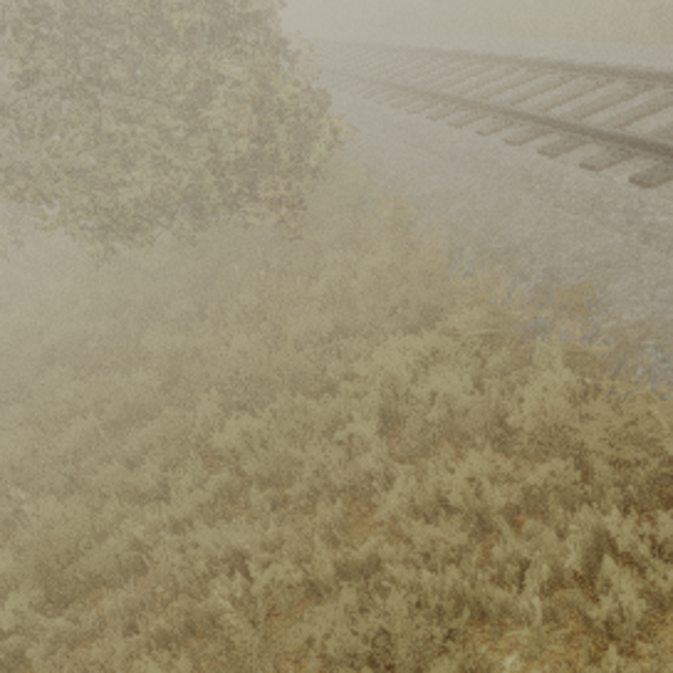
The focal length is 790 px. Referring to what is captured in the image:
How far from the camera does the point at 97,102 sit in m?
9.69

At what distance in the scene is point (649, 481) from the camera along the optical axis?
16.7ft

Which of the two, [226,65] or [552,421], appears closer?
[552,421]

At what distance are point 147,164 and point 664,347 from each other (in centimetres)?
674

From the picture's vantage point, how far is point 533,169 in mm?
9781

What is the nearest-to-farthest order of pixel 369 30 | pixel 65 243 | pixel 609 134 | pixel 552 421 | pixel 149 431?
pixel 552 421, pixel 149 431, pixel 609 134, pixel 65 243, pixel 369 30

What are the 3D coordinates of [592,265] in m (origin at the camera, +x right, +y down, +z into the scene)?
(2.33, -0.61, 7.31)

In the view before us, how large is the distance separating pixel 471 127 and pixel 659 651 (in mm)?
9444

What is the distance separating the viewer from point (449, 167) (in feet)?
37.6

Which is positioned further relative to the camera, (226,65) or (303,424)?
(226,65)

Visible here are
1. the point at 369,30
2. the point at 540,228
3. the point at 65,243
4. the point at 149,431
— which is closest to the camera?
the point at 149,431

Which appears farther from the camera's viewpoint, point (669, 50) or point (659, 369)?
point (669, 50)

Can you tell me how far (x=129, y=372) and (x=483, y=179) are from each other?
5.11m

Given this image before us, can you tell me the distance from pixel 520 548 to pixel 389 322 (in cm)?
373

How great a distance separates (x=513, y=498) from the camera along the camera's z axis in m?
5.35

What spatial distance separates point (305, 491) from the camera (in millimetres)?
6097

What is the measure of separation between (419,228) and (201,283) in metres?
3.24

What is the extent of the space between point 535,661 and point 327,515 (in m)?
1.94

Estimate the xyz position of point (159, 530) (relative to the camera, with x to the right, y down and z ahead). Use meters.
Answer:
(-1.49, 1.65, 6.52)

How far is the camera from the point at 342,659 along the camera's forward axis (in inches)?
177

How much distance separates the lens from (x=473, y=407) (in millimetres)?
6384

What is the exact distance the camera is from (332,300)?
377 inches

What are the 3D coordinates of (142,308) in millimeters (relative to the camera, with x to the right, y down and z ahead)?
(-2785, -361, 11538)
